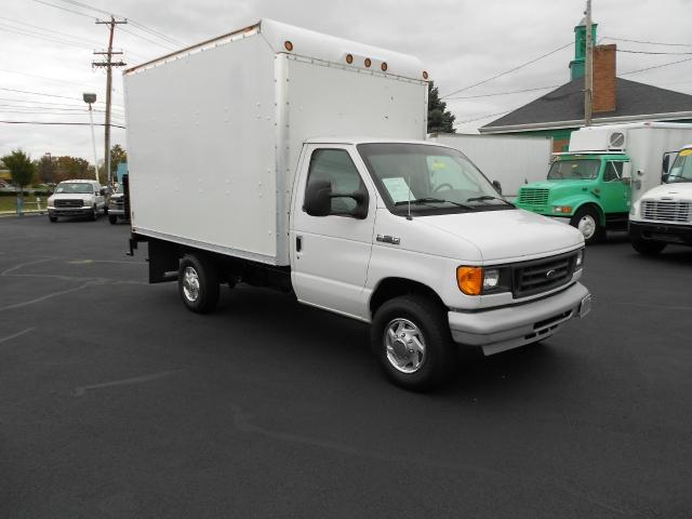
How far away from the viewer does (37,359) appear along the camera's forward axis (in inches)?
217

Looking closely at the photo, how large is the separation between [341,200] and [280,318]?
2546 millimetres

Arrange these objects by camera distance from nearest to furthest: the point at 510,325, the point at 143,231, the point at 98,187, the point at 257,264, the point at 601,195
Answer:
the point at 510,325, the point at 257,264, the point at 143,231, the point at 601,195, the point at 98,187

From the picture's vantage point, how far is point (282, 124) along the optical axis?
5285mm

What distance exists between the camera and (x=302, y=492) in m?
3.21

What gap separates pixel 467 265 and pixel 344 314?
1507 mm

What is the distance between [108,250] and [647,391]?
13.0 meters

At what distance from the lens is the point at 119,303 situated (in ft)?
26.5

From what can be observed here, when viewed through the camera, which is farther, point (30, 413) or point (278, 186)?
point (278, 186)

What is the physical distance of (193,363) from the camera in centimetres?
543

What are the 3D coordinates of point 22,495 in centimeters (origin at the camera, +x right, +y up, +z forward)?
(-188, -137, 319)

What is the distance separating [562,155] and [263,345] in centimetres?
1254

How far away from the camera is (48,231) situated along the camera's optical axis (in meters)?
19.9

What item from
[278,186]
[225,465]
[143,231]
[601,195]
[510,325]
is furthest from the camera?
[601,195]

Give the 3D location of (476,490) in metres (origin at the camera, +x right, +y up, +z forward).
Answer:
(0.77, -1.36, 3.24)

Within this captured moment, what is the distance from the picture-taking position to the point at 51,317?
723 centimetres

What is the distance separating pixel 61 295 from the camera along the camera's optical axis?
859cm

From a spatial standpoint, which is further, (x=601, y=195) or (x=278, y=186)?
(x=601, y=195)

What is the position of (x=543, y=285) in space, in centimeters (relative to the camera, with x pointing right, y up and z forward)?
(166, -22, 462)

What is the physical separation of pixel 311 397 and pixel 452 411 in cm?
115

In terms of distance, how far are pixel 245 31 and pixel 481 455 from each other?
4.49 metres

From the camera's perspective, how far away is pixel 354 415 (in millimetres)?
4242

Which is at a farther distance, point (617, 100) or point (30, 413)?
point (617, 100)
